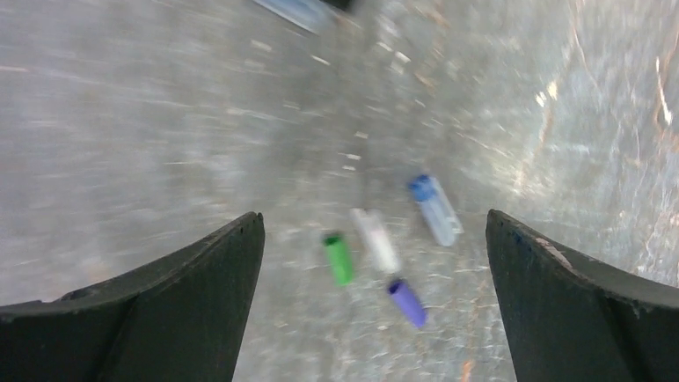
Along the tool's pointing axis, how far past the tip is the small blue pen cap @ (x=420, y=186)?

4.8 centimeters

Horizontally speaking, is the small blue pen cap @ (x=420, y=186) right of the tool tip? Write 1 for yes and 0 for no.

1

